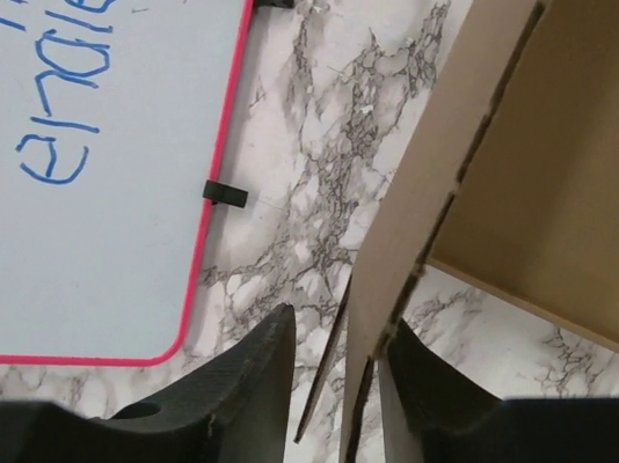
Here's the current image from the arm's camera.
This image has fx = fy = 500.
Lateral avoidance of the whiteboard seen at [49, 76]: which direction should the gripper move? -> right
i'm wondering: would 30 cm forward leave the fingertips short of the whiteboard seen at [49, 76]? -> no
